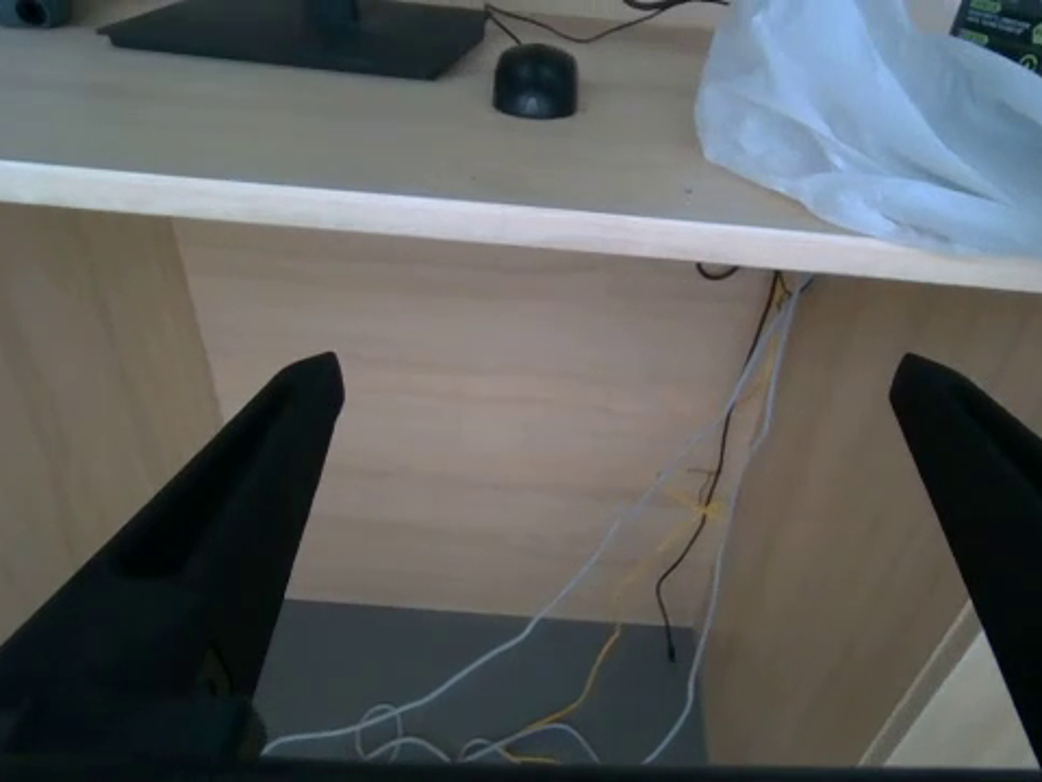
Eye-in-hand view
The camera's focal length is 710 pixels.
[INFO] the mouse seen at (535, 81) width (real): 49 millimetres.
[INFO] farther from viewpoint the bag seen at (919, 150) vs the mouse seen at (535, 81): The mouse.
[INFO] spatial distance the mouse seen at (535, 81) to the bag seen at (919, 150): 215 millimetres.
